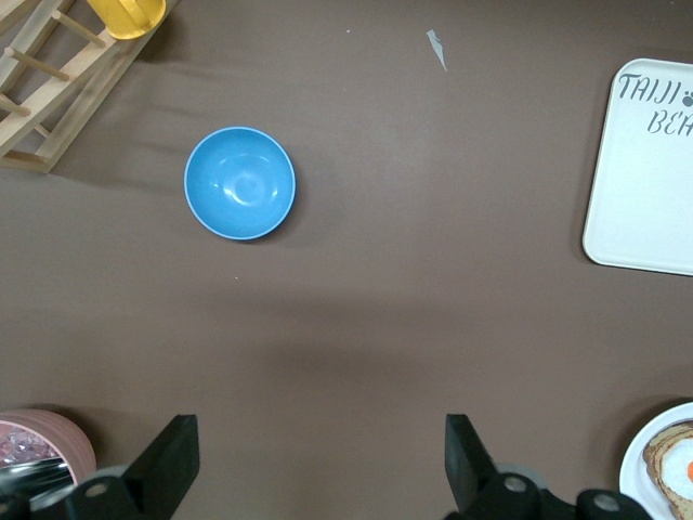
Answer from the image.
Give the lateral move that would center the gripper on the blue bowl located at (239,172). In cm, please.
13.2 cm left
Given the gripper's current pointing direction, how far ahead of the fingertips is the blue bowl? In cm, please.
38.9 cm
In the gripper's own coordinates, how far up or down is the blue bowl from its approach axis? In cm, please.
14.7 cm up
